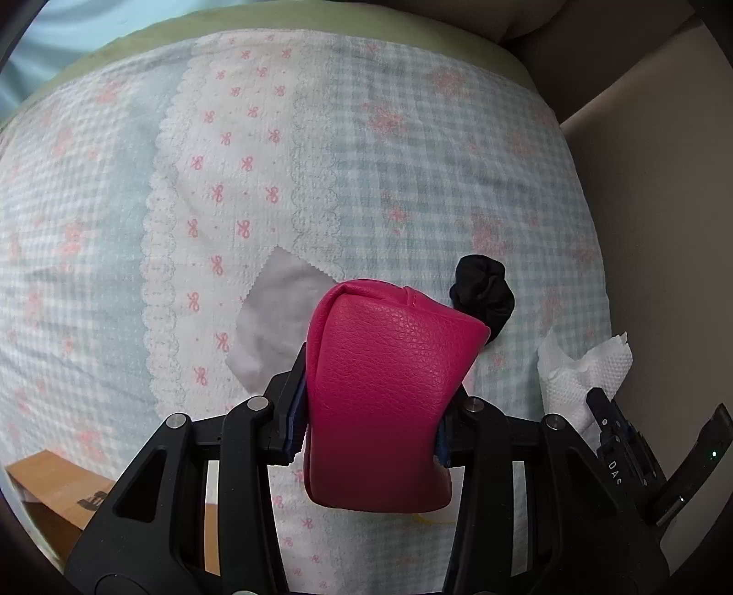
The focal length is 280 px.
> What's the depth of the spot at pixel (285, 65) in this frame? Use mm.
approx. 232 mm
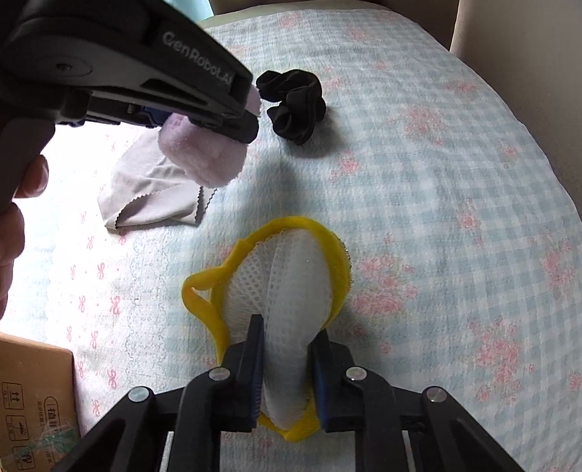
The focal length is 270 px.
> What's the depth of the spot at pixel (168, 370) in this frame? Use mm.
approx. 148 mm
